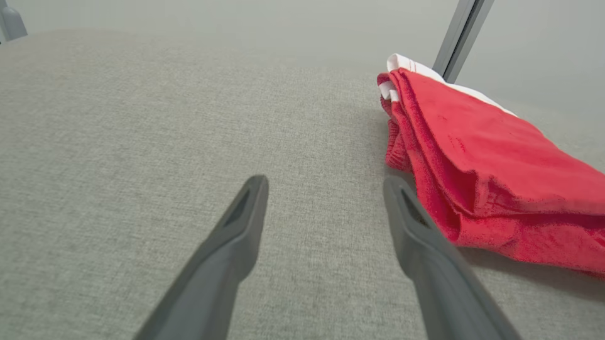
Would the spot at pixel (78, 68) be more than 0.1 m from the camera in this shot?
yes

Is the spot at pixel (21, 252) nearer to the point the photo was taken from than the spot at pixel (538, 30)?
yes

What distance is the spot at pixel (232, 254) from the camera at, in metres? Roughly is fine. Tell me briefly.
Around 0.08 m.

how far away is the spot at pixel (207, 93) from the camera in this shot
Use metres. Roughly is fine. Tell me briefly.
Roughly 0.29 m from the viewpoint.

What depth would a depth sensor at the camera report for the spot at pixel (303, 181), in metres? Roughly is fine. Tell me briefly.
0.21 m or so.

